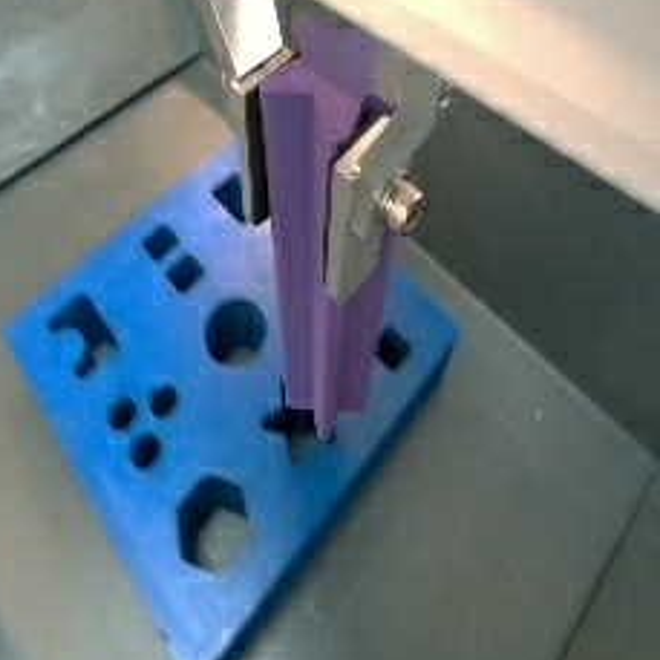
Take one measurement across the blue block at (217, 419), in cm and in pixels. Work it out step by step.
Real span ≈ 23.6 cm
Endpoints: (47, 289), (338, 511)
Span in the image = √((338 − 47)² + (511 − 289)²) = 366 px
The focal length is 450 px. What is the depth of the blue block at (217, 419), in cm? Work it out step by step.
Distance = focal length × real span ÷ span in the image = 450 × 23.6 ÷ 366 = 29.0 cm
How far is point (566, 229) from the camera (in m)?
0.296
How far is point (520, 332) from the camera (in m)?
0.352
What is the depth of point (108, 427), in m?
0.279
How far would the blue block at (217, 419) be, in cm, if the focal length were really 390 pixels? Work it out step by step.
Distance = focal length × real span ÷ span in the image = 390 × 23.6 ÷ 366 = 25.1 cm
